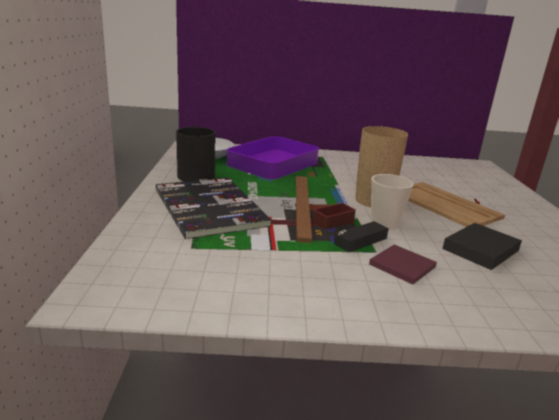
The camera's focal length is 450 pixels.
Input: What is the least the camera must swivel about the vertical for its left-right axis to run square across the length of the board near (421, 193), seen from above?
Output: 36°
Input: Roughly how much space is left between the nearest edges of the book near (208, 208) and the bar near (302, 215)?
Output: 0.04 metres
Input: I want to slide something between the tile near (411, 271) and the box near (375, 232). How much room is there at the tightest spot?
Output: 0.03 metres
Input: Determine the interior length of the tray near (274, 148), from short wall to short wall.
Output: 0.19 metres
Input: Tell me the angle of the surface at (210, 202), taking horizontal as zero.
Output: 0°
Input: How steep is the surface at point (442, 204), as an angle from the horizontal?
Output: 4°
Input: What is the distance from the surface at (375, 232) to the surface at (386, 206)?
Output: 0.07 metres
